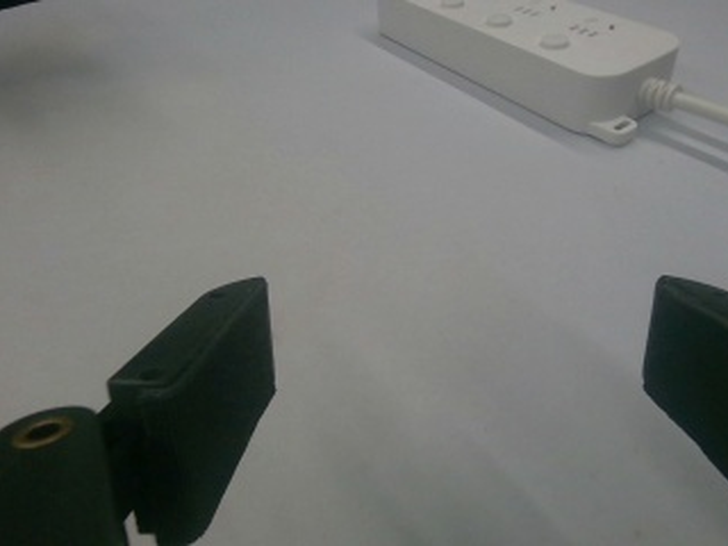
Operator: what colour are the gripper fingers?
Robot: The gripper fingers are a very dark, blackish green.
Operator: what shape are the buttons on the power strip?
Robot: round or oval
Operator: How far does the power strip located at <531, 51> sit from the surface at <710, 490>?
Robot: 20.7 centimeters.
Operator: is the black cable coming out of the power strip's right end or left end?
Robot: right end, but the cable's white
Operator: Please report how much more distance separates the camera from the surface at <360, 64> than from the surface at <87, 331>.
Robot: 13.6 centimeters.
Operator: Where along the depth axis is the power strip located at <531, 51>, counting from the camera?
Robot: 24.1 centimeters.
